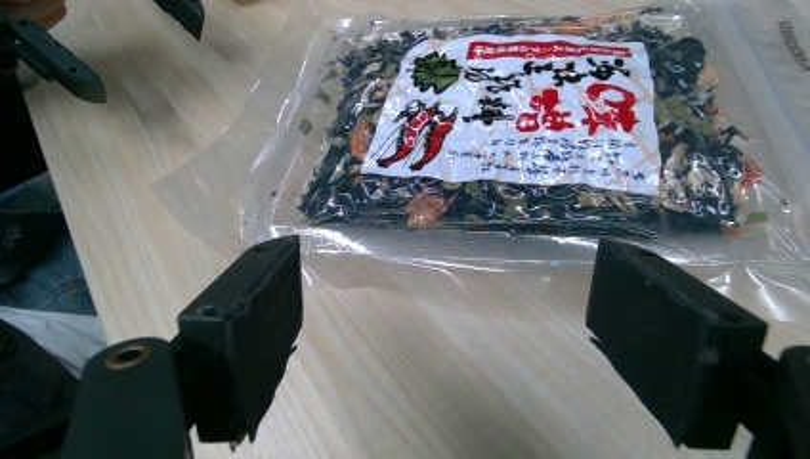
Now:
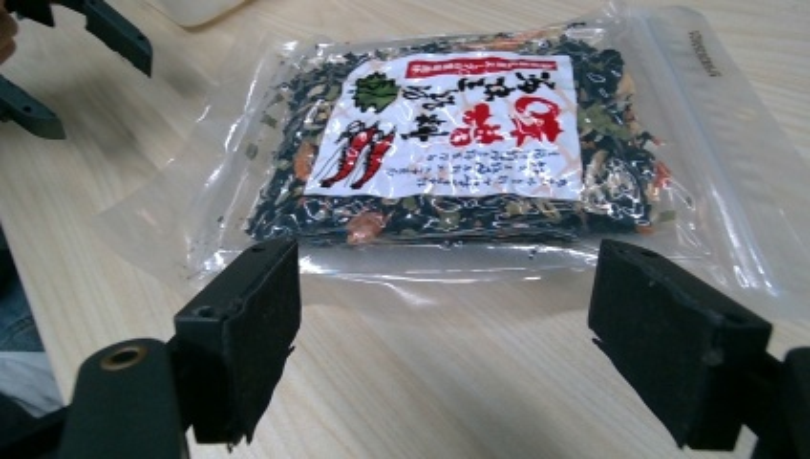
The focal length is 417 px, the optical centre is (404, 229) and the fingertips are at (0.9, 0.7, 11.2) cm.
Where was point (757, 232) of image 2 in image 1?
out of view
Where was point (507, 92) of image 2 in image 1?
[577, 78]
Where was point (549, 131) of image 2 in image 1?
[624, 120]
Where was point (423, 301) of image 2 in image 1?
[483, 290]
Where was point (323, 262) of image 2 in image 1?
[381, 244]
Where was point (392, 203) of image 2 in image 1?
[453, 187]
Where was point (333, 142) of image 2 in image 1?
[391, 121]
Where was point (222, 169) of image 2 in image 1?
[274, 143]
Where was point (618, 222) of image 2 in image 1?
[699, 221]
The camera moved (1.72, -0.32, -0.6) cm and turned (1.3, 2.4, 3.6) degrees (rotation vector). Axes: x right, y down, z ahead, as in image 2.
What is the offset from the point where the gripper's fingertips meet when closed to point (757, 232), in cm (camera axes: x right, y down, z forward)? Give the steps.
Same point in image 1: out of view, so can't triangulate
Estimated depth ≈ 15.2 cm
Right of the camera = (x − centre x) × depth / focal length = (757 − 404) × 15.2 / 417 = 12.9 cm
Down from the camera = (y − centre y) × depth / focal length = (232 − 229) × 15.2 / 417 = 0.1 cm
From the fingertips = (right, down, depth) − fingertips = (12.9, 0.1, 15.2) − (0.9, 0.7, 11.2) = (12.0, -0.6, 4.0) cm
Would the fingertips close on that exact spot? no
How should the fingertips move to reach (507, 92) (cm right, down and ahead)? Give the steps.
Same point in image 1: (577, 78)
Lens distortion: small
Corrected for the turn = (577, 78) rotated by (-1.3, -2.4, -3.6) degrees = (546, 81)
Shift in x = 546 − 507 = 39 px
Pixels from centre = 546 − 404 = 142 px
Depth = (focal length × move right − pixels from centre × move ahead) / shift = (417 × 1.72 − 142 × (-0.6)) / 39 = (717.24 − (-85.2)) / 39 = 802.44 / 39 = 20.6 cm
Right of the camera = (x − centre x) × depth / focal length = (507 − 404) × 20.6 / 417 = 5.1 cm
Down from the camera = (y − centre y) × depth / focal length = (92 − 229) × 20.6 / 417 = -6.8 cm
From the fingertips = (right, down, depth) − fingertips = (5.1, -6.8, 20.6) − (0.9, 0.7, 11.2) = (4.2, -7.5, 9.4) cm
Would the fingertips close on that exact spot? no
